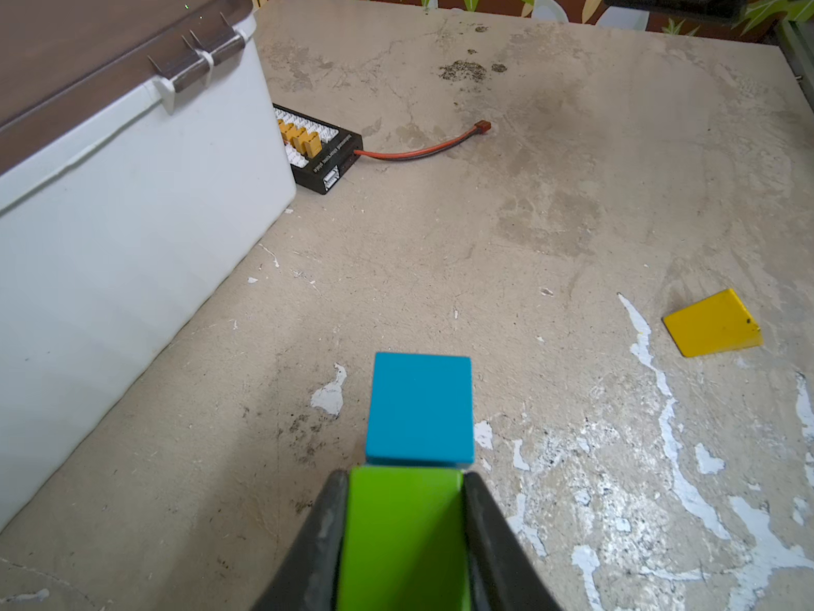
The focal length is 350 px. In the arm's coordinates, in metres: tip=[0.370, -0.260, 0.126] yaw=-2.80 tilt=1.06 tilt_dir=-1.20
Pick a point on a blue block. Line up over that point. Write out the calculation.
Blue block: pixel (421, 424)
Spot straight below the gripper: (400, 498)
Offset right in the image ≈ 0.006 m
Offset up in the image ≈ 0.017 m
Image right, in the arm's axes = (cos(yaw), sin(yaw)) = (cos(-2.80), sin(-2.80)) = (-0.942, -0.335)
Image up, in the arm's axes = (-sin(yaw), cos(yaw)) = (0.335, -0.942)
Move = offset right * image right + offset up * image up = 0.006 * (-0.942, -0.335) + 0.017 * (0.335, -0.942) = (0.000, -0.018) m
Target = tip + move = (0.370, -0.260) + (0.000, -0.018) = (0.370, -0.278) m
Length of the move = sqrt(0.000^2 + (-0.018)^2) = 0.018 m
Lined up before moving (within 0.02 m)? 0.018 < 0.02, so yes
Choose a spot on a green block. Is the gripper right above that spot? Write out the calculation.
Green block: pixel (404, 557)
Spot straight below the gripper: (400, 498)
Offset right in the image ≈ 0.001 m
Offset up in the image ≈ -0.012 m
Image right, in the arm's axes = (cos(yaw), sin(yaw)) = (cos(-2.80), sin(-2.80)) = (-0.942, -0.335)
Image up, in the arm's axes = (-sin(yaw), cos(yaw)) = (0.335, -0.942)
Move = offset right * image right + offset up * image up = 0.001 * (-0.942, -0.335) + (-0.012) * (0.335, -0.942) = (-0.005, 0.011) m
Target = tip + move = (0.370, -0.260) + (-0.005, 0.011) = (0.365, -0.249) m
Length of the move = sqrt((-0.005)^2 + 0.011^2) = 0.012 m
Lined up (within 0.02 m)? 0.012 < 0.02, so yes
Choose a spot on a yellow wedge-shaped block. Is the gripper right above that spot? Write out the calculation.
Yellow wedge-shaped block: pixel (714, 324)
Spot straight below the gripper: (400, 498)
Offset right in the image ≈ 0.198 m
Offset up in the image ≈ 0.100 m
Image right, in the arm's axes = (cos(yaw), sin(yaw)) = (cos(-2.80), sin(-2.80)) = (-0.942, -0.335)
Image up, in the arm's axes = (-sin(yaw), cos(yaw)) = (0.335, -0.942)
Move = offset right * image right + offset up * image up = 0.198 * (-0.942, -0.335) + 0.100 * (0.335, -0.942) = (-0.153, -0.161) m
Target = tip + move = (0.370, -0.260) + (-0.153, -0.161) = (0.217, -0.421) m
Length of the move = sqrt((-0.153)^2 + (-0.161)^2) = 0.222 m
Lined up (within 0.02 m)? 0.222 >= 0.02, so no
